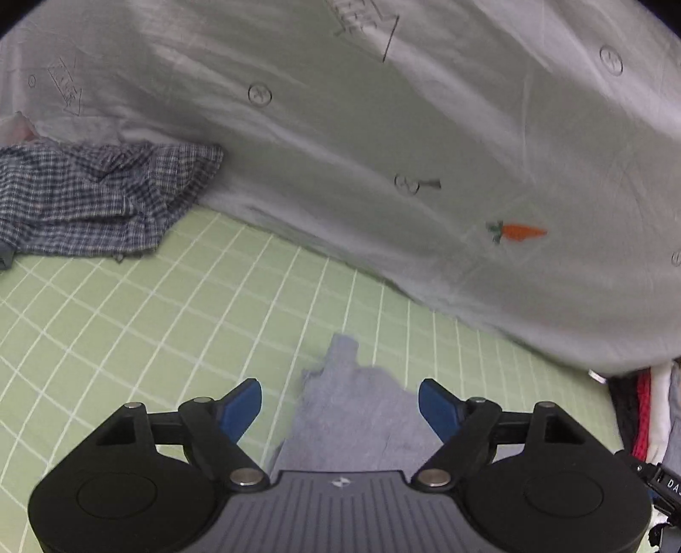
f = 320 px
How much depth separates the spot at x=162, y=432 from the green grid mat at pixel x=149, y=319? A rough figure will do. Not visible? Then just say "skip". Answer: 173 millimeters
Depth comparison between the spot at x=496, y=374 and the spot at x=377, y=112: which is farther? Answer: the spot at x=496, y=374
Find the grey sheet and give the pixel. Not visible? Then just say "skip". Answer: x=383, y=128
What depth does the camera see the spot at x=567, y=148 at? A rough figure will do. Answer: 219 millimeters
At which pixel can you see a crumpled checked shirt, and how far away, in millimetres? Not visible? Then just say "skip". Answer: x=98, y=200, 265 millimeters
dist the spot at x=557, y=374 to the grey sweatshirt at pixel x=349, y=430? A rough figure will do. Not visible? Then just say "skip". Answer: 406 millimeters
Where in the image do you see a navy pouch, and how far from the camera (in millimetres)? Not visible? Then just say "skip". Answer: skip
